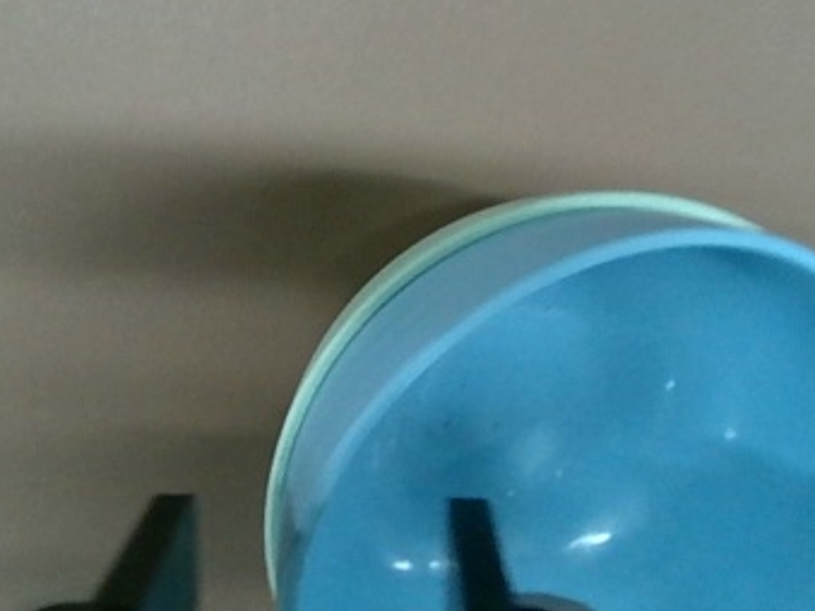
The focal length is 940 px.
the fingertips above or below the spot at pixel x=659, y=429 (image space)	below
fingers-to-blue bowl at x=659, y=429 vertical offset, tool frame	up: 0.2 centimeters
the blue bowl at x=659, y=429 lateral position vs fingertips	right: 7.7 centimeters
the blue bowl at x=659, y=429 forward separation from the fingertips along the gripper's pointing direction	5.8 centimeters
